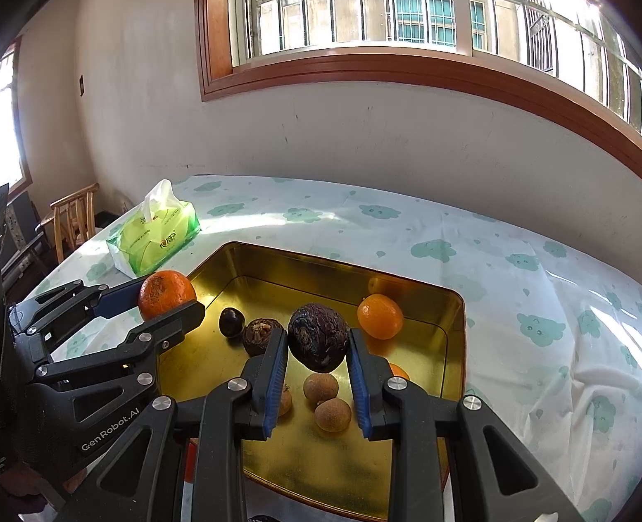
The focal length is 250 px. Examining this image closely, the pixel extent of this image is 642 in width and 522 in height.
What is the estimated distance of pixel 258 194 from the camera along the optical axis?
1.555ft

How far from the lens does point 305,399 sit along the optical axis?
17.1 centimetres

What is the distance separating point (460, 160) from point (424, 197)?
124 mm

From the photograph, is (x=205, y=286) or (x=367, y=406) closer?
(x=367, y=406)

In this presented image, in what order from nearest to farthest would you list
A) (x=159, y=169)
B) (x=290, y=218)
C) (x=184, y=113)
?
(x=290, y=218)
(x=184, y=113)
(x=159, y=169)

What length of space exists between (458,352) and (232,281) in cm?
23.6

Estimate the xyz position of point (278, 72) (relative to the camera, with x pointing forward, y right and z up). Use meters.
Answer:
(0.510, -0.104, 0.478)

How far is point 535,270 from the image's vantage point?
0.270 metres

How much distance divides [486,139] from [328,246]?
1.329 feet

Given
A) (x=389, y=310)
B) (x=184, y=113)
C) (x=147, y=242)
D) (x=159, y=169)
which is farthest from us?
(x=159, y=169)

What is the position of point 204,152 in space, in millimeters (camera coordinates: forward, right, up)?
(797, -421, 398)

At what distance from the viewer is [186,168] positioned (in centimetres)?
89.9

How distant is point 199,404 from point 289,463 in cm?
11.2

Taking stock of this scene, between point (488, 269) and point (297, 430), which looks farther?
point (488, 269)

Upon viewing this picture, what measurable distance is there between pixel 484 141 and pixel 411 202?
223 mm

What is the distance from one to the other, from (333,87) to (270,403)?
0.613m

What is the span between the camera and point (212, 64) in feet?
1.862

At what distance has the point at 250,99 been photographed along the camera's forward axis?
59.6 centimetres

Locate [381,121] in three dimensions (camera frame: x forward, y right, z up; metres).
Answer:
(0.488, 0.134, 0.307)

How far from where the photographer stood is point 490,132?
0.380m

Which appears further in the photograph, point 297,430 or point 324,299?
point 324,299

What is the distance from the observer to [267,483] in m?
0.113

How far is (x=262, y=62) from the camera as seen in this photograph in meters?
0.568
